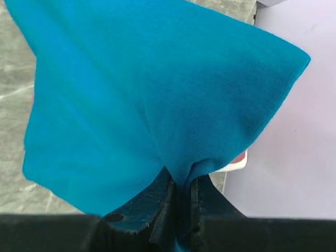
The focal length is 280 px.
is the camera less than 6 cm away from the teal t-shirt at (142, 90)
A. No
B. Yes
A. No
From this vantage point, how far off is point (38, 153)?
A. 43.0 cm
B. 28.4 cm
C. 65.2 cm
B. 28.4 cm
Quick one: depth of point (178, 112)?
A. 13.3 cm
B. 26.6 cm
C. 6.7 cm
A. 13.3 cm
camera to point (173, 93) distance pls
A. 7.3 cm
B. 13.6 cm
B. 13.6 cm
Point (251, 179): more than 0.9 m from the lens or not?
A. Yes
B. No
B. No
